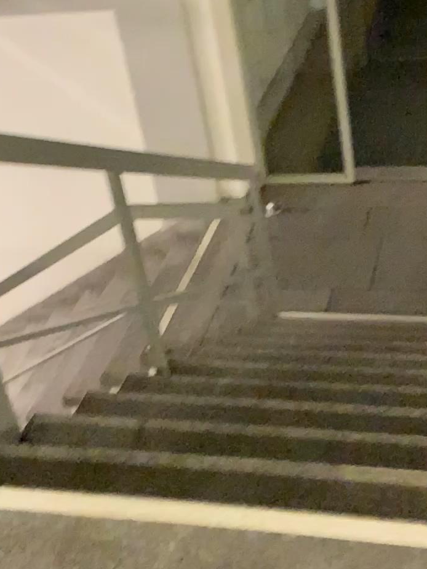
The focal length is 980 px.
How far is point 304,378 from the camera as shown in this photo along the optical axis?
3.42 meters

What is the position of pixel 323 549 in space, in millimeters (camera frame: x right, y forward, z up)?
(205, 1854, -489)

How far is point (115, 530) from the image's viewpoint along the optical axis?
77.0 inches

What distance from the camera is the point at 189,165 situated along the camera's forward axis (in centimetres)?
379

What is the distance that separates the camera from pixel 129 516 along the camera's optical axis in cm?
196

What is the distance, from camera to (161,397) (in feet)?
10.3

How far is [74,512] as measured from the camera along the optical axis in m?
2.01

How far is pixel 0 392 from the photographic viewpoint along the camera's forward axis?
8.66ft

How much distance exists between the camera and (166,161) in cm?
355

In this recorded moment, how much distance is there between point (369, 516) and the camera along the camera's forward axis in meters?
2.00
